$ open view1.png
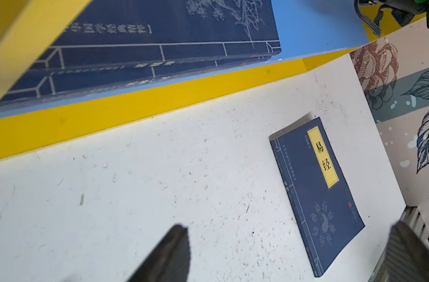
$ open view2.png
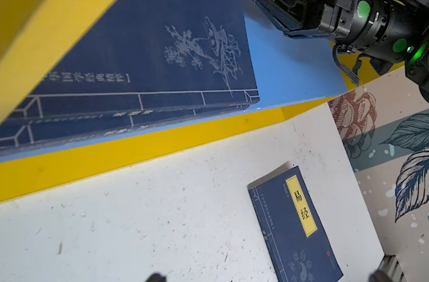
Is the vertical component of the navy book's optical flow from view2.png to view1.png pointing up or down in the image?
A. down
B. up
B.
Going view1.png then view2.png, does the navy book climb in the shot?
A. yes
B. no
B.
